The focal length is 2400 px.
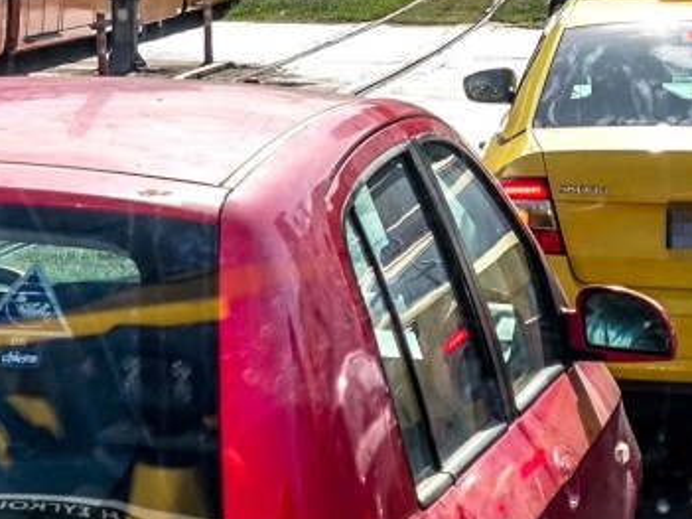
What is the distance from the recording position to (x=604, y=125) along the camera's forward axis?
7.66 meters

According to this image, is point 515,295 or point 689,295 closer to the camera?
point 515,295

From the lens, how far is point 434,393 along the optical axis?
3.44 metres

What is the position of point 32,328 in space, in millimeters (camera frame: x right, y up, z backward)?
(-396, -87, -3022)

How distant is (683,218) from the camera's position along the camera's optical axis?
7.21m

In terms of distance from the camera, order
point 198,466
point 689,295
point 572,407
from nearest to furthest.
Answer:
point 198,466 < point 572,407 < point 689,295

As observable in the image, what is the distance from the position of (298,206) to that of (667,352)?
1789mm

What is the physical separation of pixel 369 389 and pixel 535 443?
3.17ft

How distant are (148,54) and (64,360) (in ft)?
86.3

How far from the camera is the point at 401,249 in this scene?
3542 mm

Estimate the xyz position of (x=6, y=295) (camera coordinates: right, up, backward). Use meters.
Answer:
(-0.44, -0.05, -3.13)

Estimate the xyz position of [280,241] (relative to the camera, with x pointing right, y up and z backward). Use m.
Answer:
(-0.08, 0.02, -2.95)

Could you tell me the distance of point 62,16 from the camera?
26.4m

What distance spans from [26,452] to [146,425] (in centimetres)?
15

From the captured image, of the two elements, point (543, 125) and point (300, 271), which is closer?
point (300, 271)

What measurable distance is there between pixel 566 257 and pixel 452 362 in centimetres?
370

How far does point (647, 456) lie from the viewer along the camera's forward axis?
7.86 m

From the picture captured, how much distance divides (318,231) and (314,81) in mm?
21944

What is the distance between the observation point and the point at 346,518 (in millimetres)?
2760

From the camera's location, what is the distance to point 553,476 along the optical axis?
3828mm

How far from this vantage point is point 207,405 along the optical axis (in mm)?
2817

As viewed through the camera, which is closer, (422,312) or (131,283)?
(131,283)

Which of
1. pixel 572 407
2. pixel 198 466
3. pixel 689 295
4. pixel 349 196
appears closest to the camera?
pixel 198 466
